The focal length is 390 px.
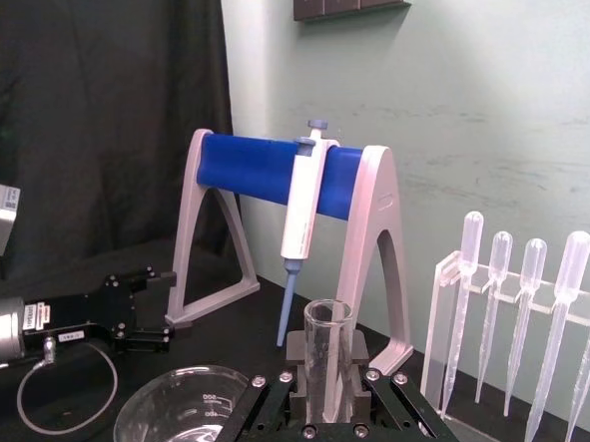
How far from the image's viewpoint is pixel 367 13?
76.1 centimetres

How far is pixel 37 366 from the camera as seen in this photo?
1.143 feet

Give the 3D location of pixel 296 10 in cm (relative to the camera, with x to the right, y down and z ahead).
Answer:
(0.4, -45.1, 83.0)

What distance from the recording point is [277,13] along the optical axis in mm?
916

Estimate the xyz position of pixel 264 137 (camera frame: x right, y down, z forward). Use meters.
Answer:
(-0.083, -0.226, 1.055)

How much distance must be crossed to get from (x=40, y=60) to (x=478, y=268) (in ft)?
2.472

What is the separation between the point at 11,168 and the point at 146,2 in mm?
402

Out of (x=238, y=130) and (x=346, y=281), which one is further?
(x=238, y=130)

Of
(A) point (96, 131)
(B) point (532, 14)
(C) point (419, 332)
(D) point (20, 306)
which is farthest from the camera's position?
(C) point (419, 332)

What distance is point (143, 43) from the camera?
0.775 metres

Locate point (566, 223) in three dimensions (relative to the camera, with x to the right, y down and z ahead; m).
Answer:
(0.433, 0.005, 0.621)

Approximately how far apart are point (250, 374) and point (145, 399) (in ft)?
0.723

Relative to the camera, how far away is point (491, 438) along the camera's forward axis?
37.5 centimetres

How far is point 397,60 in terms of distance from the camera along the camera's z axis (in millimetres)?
744

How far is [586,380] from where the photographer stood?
0.951 feet

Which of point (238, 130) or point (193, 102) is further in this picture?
point (238, 130)

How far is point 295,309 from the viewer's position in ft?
2.052

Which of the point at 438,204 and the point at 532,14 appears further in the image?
the point at 438,204

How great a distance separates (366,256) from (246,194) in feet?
0.595

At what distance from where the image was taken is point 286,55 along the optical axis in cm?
93.0

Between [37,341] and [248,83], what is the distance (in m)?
0.783

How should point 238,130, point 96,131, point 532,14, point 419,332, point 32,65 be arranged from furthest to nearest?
point 238,130, point 419,332, point 96,131, point 32,65, point 532,14

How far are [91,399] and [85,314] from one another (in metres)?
0.121
